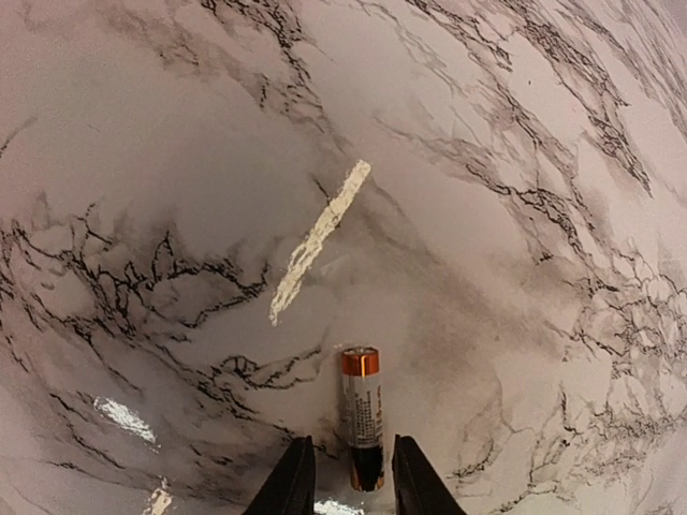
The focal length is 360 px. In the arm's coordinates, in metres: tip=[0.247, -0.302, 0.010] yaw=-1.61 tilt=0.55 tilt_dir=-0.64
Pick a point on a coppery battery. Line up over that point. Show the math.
Coppery battery: at (359, 359)
Going straight down, the gripper lands at: (350, 448)
Gap right in the image ≈ 0.003 m
Gap up in the image ≈ 0.028 m
Image right, in the arm's axes = (cos(yaw), sin(yaw)) = (cos(-1.61), sin(-1.61)) = (-0.039, -0.999)
Image up, in the arm's axes = (-sin(yaw), cos(yaw)) = (0.999, -0.039)
Move = gap right × image right + gap up × image up = 0.003 × (-0.039, -0.999) + 0.028 × (0.999, -0.039) = (0.028, -0.004) m
New position = tip + move = (0.247, -0.302) + (0.028, -0.004) = (0.275, -0.306) m
Length of the move = √(0.028² + (-0.004)²) = 0.028 m
Lined up before the move (within 0.02 m)? 0.028 ≥ 0.02, so no
